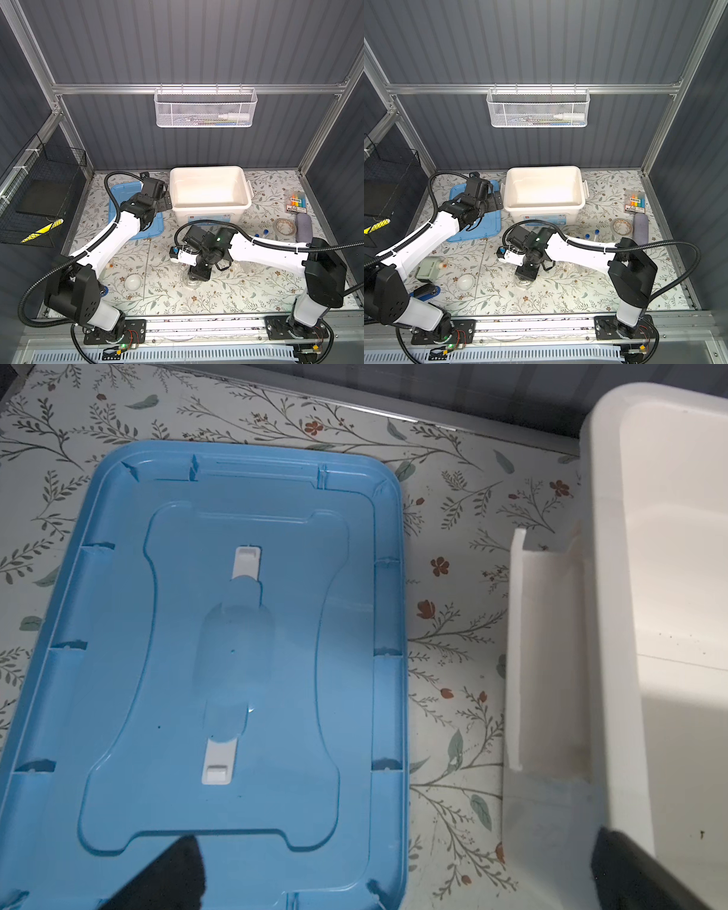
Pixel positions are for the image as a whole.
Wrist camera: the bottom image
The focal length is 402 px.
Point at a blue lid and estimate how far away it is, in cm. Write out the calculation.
Location: (210, 703)
Endpoints: (19, 703), (406, 703)
Apparent size = 406 − 19 = 387 px
Actual size ≈ 25.0 cm
Distance from the camera = focal length × actual size ÷ apparent size = 402 × 25.0 ÷ 387 = 26.0 cm
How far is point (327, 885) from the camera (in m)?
0.245
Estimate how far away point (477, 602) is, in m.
0.330
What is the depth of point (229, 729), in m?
0.270
